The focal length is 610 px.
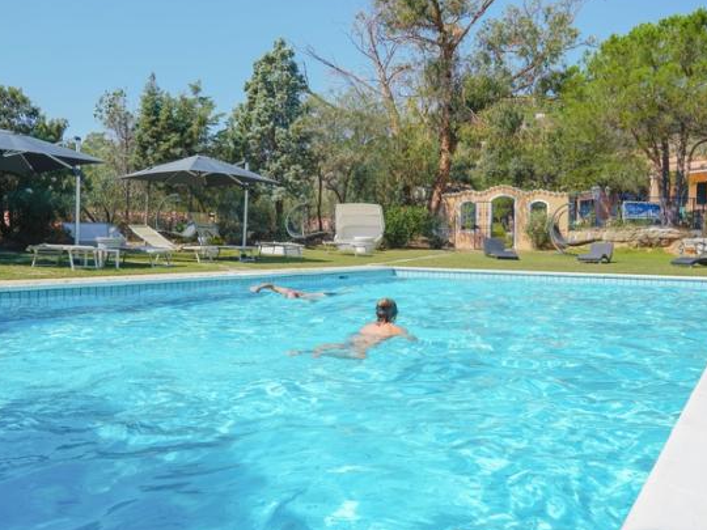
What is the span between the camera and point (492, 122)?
23.3 metres

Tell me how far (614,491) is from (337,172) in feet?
75.0

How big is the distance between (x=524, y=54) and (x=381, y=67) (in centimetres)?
563

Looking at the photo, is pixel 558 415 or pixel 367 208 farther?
pixel 367 208

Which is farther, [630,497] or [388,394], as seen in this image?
[388,394]

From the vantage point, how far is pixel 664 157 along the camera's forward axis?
24.6 meters

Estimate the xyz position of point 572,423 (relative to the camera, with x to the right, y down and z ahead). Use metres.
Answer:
(1.54, 1.11, 4.32)

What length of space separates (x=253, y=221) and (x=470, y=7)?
1156 centimetres

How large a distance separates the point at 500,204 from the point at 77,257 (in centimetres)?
2020

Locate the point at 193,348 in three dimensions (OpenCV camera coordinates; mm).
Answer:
(-1734, 904, 6514)

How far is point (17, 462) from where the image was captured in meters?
3.36

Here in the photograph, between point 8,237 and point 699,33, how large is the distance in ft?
81.2

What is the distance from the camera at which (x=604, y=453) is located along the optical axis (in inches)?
148

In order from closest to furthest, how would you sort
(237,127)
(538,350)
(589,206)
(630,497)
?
(630,497) → (538,350) → (237,127) → (589,206)

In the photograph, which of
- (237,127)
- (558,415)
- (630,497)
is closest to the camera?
(630,497)

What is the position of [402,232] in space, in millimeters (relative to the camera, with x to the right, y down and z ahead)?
(1815, -1219, 22606)

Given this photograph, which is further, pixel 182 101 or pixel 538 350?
pixel 182 101

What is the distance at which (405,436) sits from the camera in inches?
158

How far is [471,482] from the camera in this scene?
334cm

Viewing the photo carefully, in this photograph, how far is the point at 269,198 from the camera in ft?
77.5

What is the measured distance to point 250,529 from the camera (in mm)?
2763

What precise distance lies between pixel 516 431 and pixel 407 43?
22281mm

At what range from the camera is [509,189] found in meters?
24.2
